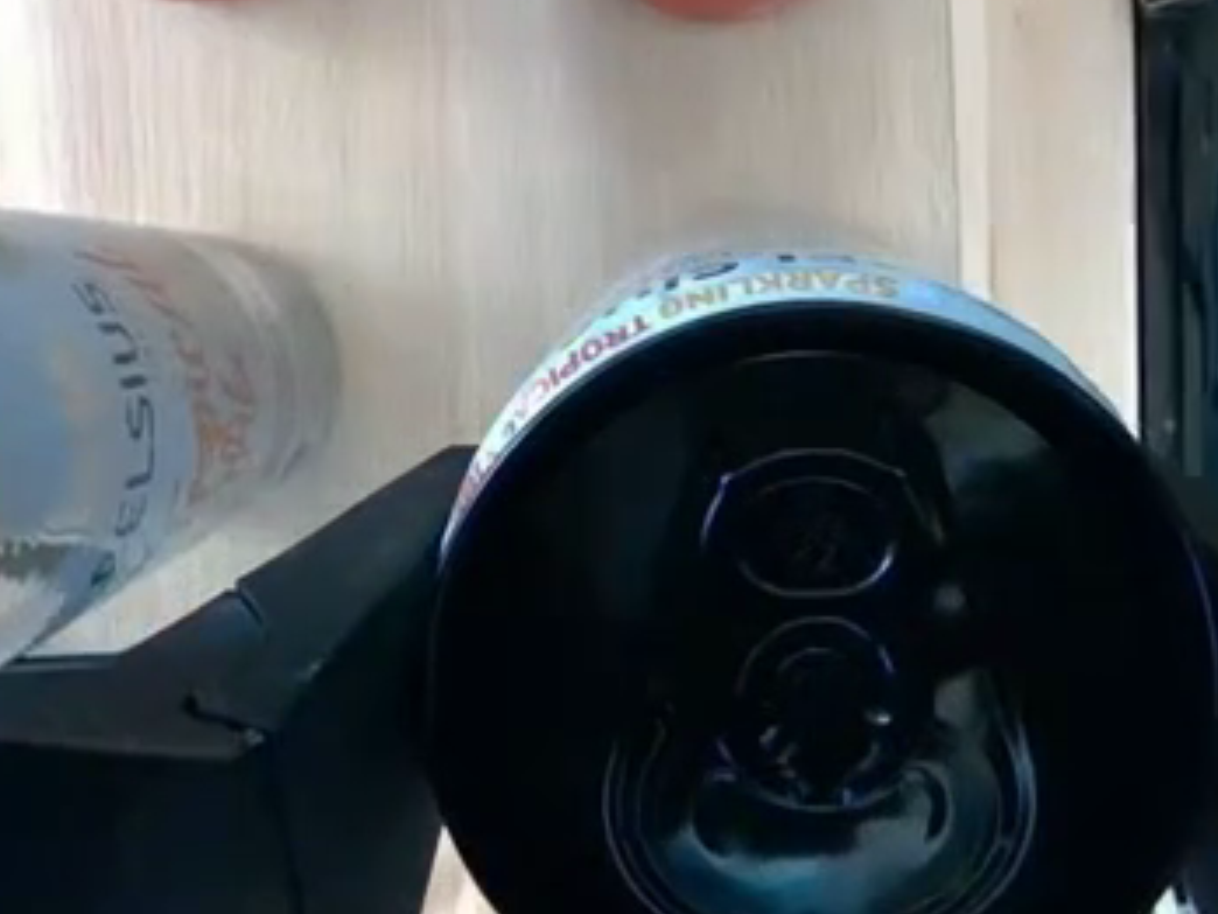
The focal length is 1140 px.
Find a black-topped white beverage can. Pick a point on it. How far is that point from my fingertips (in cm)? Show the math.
Where the fingertips would meet: pixel (788, 502), depth ~ 11.0 cm
Black-topped white beverage can: pixel (824, 611), depth ~ 7.9 cm
Forward = object depth - fingertip depth = 7.9 - 11.0 = -3.1 cm
Right of the fingertips ~ 0.0 cm
Down from the fingertips ~ 0.2 cm
Distance = sqrt(forward**2 + right**2 + down**2) = sqrt((-3.1)**2 + 0.0**2 + 0.2**2) = 3.1 cm
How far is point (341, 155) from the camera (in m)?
0.231
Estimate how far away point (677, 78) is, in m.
0.233
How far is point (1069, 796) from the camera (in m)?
0.079
